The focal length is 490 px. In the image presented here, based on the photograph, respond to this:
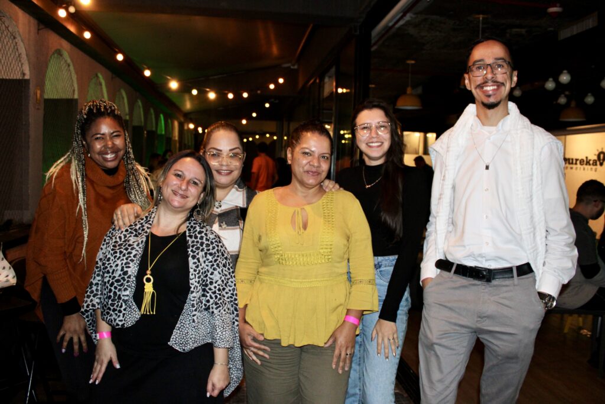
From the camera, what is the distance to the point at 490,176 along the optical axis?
7.27 feet

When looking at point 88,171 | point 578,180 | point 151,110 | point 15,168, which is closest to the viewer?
point 88,171

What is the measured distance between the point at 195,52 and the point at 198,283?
9.80 metres

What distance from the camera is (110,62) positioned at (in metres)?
10.1

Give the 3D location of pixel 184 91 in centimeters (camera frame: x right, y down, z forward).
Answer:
(-348, -324, 1449)

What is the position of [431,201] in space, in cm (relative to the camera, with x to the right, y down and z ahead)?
(65, 0, 249)

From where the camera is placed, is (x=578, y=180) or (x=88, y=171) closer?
(x=88, y=171)

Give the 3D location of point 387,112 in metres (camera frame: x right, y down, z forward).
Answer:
(0.41, -0.43, 2.39)

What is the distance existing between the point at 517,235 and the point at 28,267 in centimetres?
237

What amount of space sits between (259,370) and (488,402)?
1.07m

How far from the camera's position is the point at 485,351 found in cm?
229

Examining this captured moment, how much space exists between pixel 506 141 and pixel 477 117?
205 millimetres

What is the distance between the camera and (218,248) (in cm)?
213

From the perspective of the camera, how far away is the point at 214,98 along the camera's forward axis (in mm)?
16297

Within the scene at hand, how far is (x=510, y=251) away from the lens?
2145mm

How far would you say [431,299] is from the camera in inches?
90.4

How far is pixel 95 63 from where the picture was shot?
9891 millimetres

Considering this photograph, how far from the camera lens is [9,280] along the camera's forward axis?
97.6 inches

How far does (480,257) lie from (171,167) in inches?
55.9

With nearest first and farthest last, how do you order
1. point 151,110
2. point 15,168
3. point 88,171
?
point 88,171 < point 15,168 < point 151,110

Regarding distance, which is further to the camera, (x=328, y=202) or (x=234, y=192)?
(x=234, y=192)

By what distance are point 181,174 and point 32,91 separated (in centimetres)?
571

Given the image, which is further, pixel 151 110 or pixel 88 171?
pixel 151 110
